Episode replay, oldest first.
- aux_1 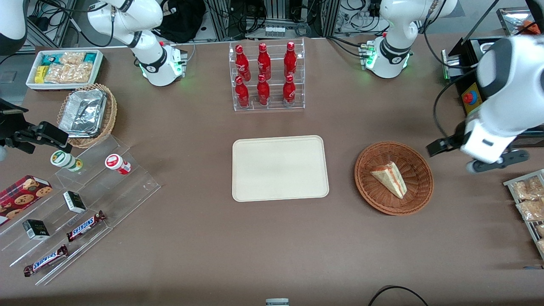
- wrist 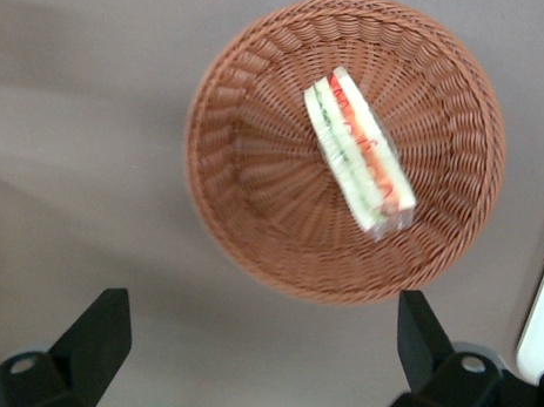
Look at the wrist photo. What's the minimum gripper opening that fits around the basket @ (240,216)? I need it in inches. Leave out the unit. 11.4
